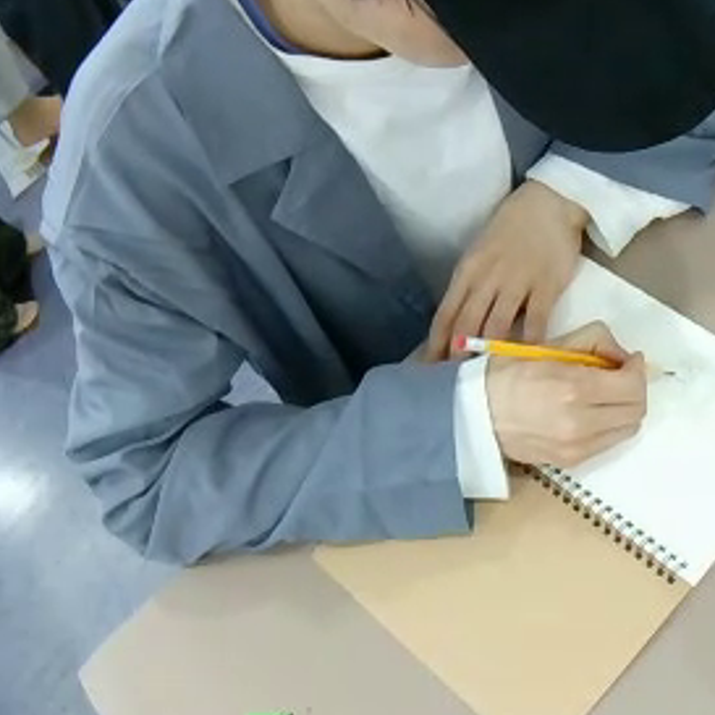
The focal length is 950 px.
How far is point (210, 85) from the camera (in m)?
0.489
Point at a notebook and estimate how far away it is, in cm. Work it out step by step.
Position in the image: (527, 611)
Edges: (425, 664), (714, 339)
Apparent size = √((714 - 425)² + (664 - 339)²) = 435 px
True size ≈ 27.7 cm
Depth = focal length × true size / apparent size = 950 × 27.7 / 435 = 60.5 cm
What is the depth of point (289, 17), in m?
0.485
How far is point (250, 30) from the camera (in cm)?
48.2
